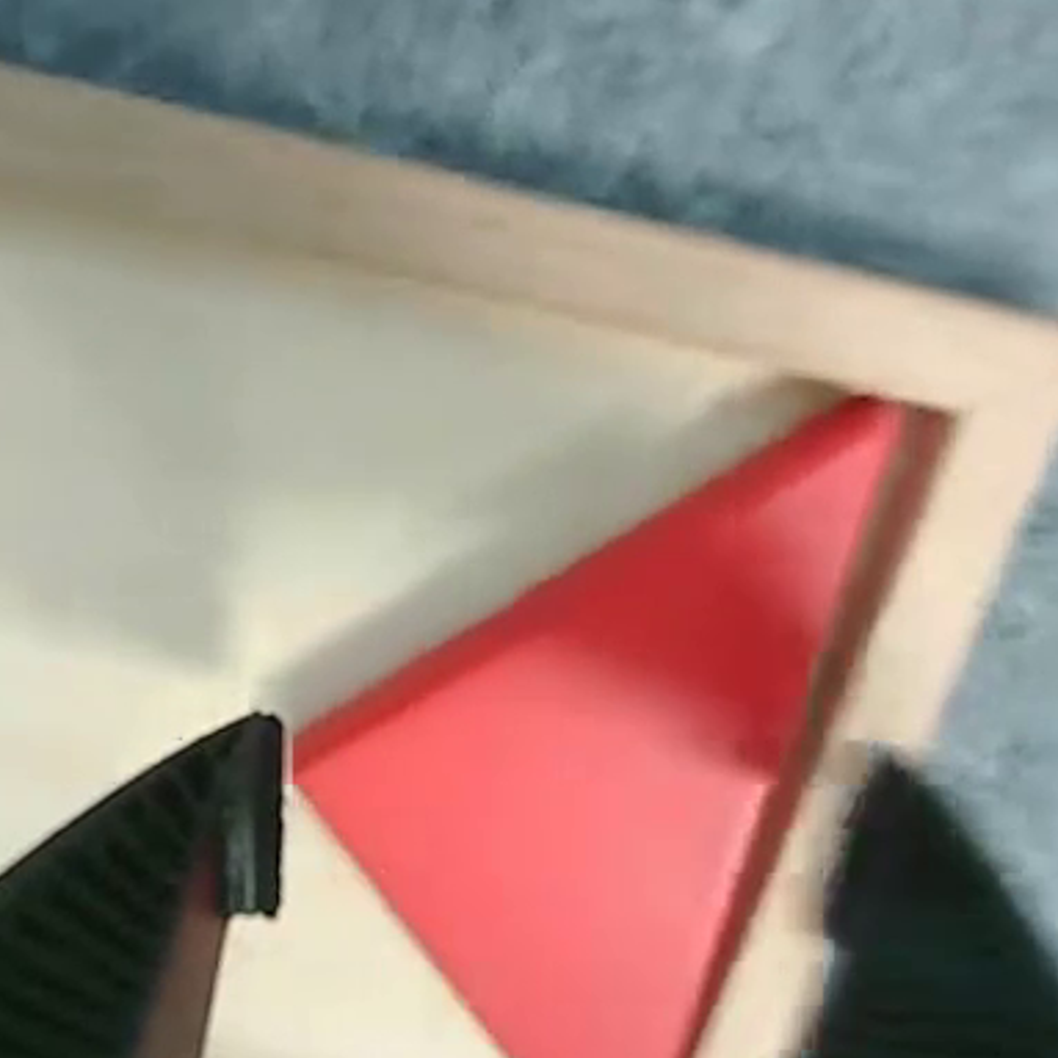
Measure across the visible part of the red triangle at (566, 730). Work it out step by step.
Physical span ≈ 3.9 cm
Opposite edges: (403, 674), (768, 800)
Span in pixels = √((768 − 403)² + (800 − 674)²) = 386 px
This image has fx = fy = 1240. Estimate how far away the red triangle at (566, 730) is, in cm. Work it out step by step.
Depth = focal length × physical span ÷ span in pixels = 1240 × 3.9 ÷ 386 = 12.5 cm
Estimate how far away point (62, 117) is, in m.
0.110
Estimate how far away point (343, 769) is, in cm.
12.9
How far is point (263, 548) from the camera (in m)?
0.128
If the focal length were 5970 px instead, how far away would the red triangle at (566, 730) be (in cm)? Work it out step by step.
Depth = focal length × physical span ÷ span in pixels = 5970 × 3.9 ÷ 386 = 60.3 cm
